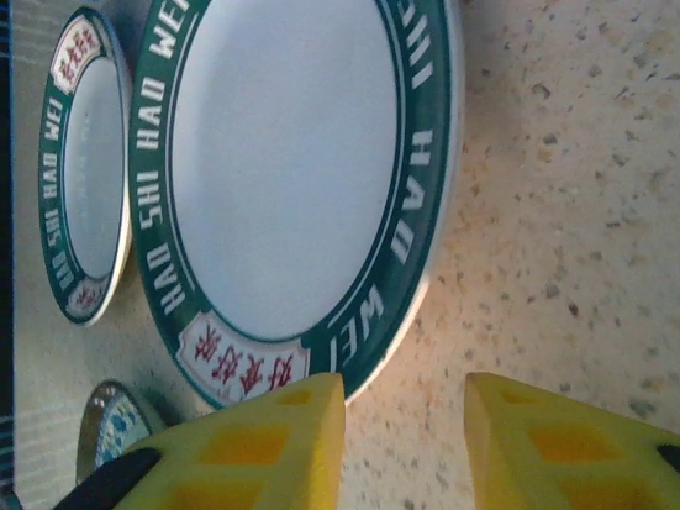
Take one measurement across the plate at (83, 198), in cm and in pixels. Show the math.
True size ~ 17.6 cm
Opposite edges: (84, 8), (84, 324)
Apparent size = 324 - 8 = 316 px
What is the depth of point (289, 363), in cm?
14.5
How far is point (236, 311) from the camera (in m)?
0.174
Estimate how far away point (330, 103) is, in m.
0.143
